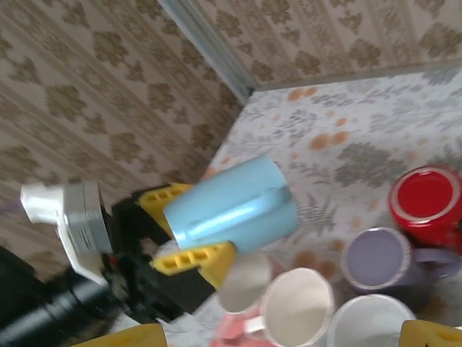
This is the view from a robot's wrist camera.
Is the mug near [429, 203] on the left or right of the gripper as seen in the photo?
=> right
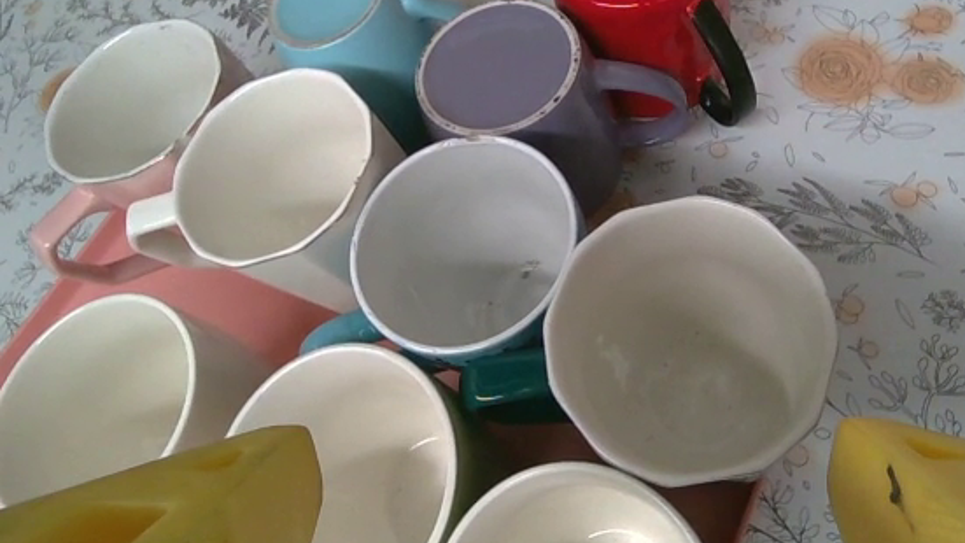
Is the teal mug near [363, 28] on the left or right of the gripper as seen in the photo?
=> left
